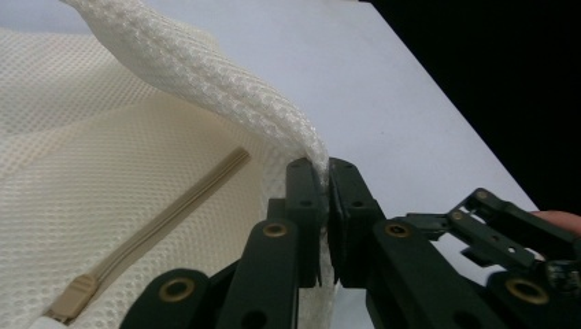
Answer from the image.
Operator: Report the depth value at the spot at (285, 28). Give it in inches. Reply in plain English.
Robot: Roughly 15.6 inches.
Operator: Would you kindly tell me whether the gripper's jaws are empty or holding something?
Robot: Holding something
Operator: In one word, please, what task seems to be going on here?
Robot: Grasping
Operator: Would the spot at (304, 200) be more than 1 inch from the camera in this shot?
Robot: yes
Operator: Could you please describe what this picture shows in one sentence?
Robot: A black gripper is pinching the edge of a cream-coloured mesh fabric item with a tan zipper, which lies on a white surface.
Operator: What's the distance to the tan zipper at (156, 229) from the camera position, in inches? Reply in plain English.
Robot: About 7.9 inches from the camera.
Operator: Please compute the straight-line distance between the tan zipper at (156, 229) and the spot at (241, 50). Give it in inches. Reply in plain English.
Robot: Roughly 8.9 inches.
